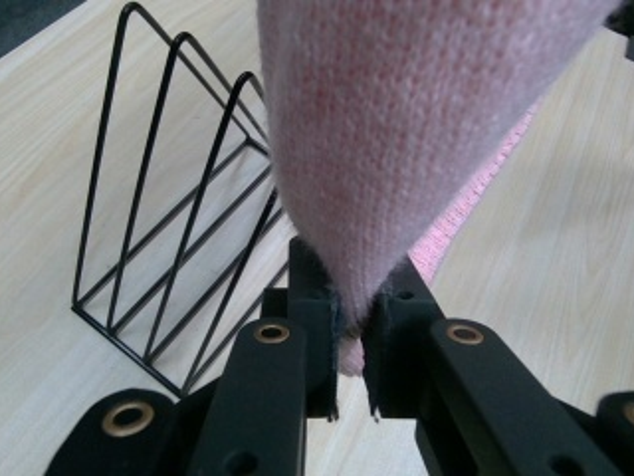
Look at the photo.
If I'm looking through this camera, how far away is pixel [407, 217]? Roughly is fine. 8 cm
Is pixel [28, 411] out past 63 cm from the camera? No
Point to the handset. No handset in view
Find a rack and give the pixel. [169, 209]
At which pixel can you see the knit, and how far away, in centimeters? [399, 129], 7 cm
